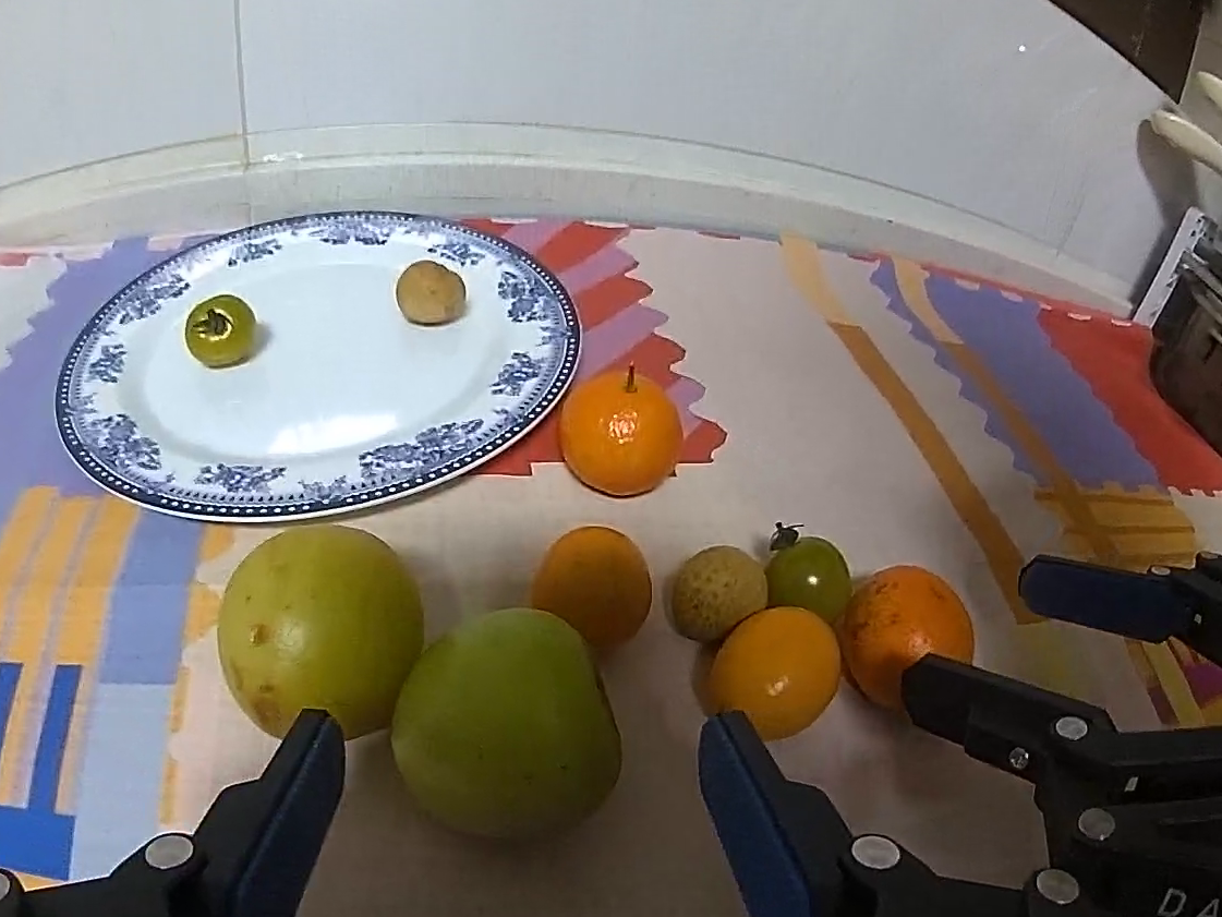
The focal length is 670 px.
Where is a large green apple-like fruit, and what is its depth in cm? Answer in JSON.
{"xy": [507, 735], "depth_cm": 12.0}
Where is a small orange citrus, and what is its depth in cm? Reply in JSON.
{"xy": [616, 420], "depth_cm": 20.1}
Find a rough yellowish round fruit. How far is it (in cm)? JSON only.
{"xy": [319, 613], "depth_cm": 13.1}
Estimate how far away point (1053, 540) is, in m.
0.232
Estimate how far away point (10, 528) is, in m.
0.189
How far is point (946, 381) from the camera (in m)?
0.301
